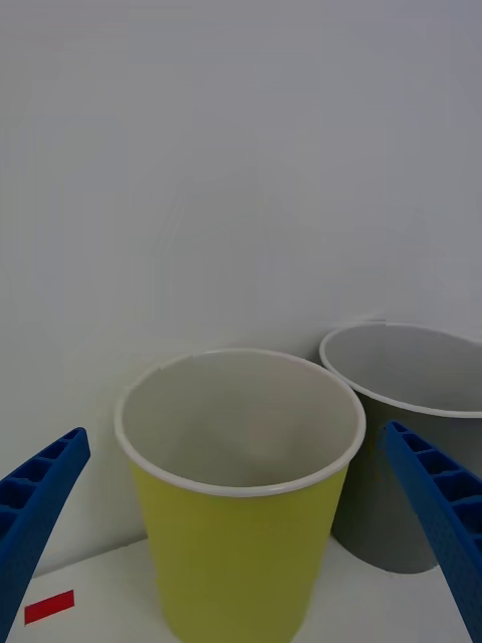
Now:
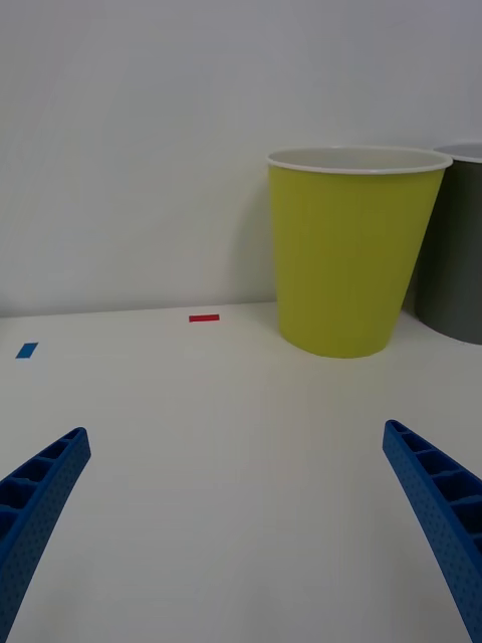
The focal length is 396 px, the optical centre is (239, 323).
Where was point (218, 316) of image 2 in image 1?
[72, 597]
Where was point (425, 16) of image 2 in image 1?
[295, 213]
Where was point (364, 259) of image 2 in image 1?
[275, 565]
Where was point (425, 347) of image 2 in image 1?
[352, 597]
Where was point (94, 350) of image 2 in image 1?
out of view
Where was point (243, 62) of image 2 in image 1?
[74, 273]
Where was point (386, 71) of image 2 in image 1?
[260, 269]
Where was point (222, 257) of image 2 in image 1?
[71, 505]
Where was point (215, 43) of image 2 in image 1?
[27, 254]
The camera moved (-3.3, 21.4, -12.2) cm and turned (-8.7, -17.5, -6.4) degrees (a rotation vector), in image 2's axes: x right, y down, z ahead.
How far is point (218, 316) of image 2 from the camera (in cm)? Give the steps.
Same point in image 1: (72, 597)
Lens distortion: small
With the camera's turn undone = (72, 597) rotated by (8.7, 17.5, 6.4) degrees = (188, 488)
Shift in y = 488 - 316 = 172 px
Pixels from centre = 488 - 323 = 165 px
Depth = (focal length × move down - pixels from centre × move ahead) / shift = (396 × 21.4 - 165 × (-12.2)) / 172 = (8474.4 - (-2013)) / 172 = 10487.4 / 172 = 61.0 cm
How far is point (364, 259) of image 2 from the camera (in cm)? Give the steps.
Same point in image 1: (275, 565)
Lens distortion: small
With the camera's turn undone = (275, 565) rotated by (8.7, 17.5, 6.4) degrees = (372, 510)
Shift in y = 510 - 259 = 251 px
Pixels from centre = 510 - 323 = 187 px
Depth = (focal length × move down - pixels from centre × move ahead) / shift = (396 × 21.4 - 187 × (-12.2)) / 251 = (8474.4 - (-2281.4)) / 251 = 10755.8 / 251 = 42.9 cm
